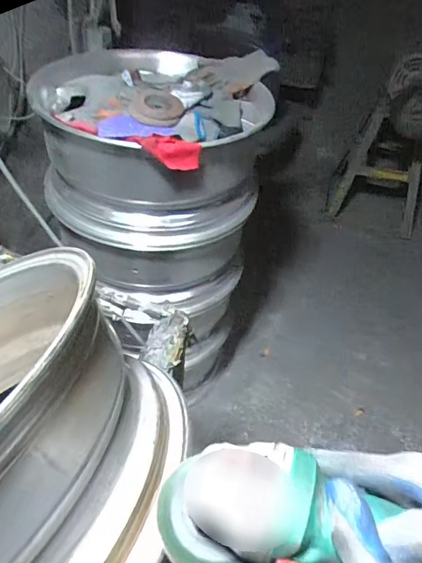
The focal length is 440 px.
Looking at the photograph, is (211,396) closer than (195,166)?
No

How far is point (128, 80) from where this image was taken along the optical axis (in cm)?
89.7

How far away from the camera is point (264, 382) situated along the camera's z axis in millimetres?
1382

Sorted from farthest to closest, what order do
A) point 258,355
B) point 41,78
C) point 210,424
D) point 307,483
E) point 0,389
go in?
point 258,355
point 210,424
point 41,78
point 0,389
point 307,483

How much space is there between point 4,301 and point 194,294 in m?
0.54

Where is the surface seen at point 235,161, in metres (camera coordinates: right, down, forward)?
(0.046, -0.223, 0.825)

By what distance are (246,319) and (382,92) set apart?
3.225 ft

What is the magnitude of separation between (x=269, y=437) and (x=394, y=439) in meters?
0.38

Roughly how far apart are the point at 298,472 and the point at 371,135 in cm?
174.7

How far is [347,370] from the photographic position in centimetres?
145.8

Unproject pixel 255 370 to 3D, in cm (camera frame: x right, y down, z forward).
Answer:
(14.3, 28.4, 141.3)

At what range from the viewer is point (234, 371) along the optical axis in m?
1.39

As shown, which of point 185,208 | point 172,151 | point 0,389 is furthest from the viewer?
point 185,208

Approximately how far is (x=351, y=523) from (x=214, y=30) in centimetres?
180.2

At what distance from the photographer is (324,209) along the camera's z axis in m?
1.86

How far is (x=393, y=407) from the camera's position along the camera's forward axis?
136.1cm

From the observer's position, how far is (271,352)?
4.862 ft

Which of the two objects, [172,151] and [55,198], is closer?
[172,151]

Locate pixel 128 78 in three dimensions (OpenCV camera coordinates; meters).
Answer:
(-0.168, -0.413, 0.898)

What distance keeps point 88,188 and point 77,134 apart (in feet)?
0.42

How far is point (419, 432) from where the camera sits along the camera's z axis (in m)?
1.33

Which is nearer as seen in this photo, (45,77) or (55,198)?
(55,198)

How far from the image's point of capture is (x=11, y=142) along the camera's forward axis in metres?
1.00
